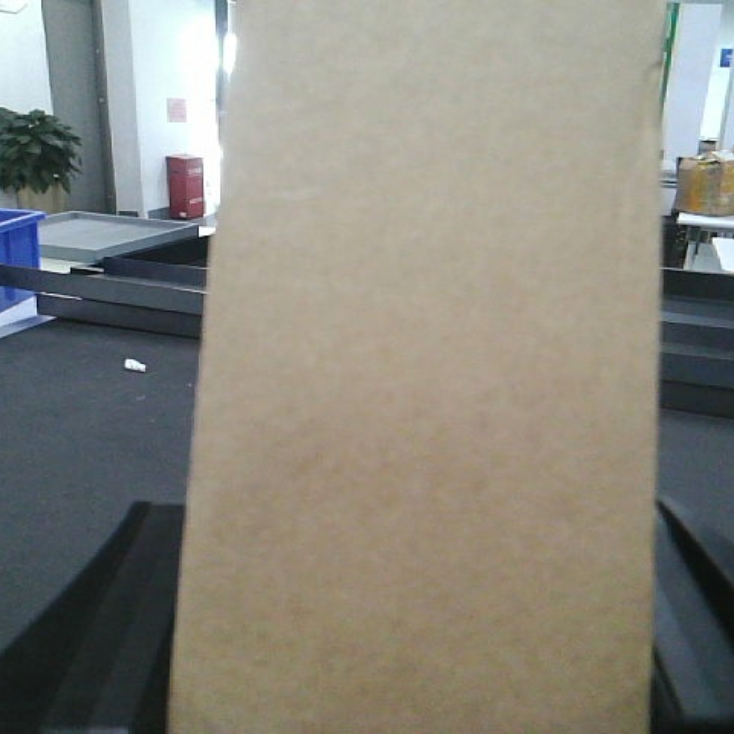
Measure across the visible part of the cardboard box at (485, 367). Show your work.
True size ≈ 5.2 cm
Endpoints: (201, 362), (657, 371)
Apparent size = √((657 − 201)² + (371 − 362)²) = 456 px
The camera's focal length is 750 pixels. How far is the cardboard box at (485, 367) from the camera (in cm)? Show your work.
Depth = focal length × true size / apparent size = 750 × 5.2 / 456 = 8.6 cm
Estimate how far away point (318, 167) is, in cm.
8.7
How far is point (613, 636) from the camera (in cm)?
8.3
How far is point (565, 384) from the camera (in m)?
0.085
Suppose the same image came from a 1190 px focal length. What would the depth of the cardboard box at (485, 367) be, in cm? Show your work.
Depth = focal length × true size / apparent size = 1190 × 5.2 / 456 = 13.6 cm
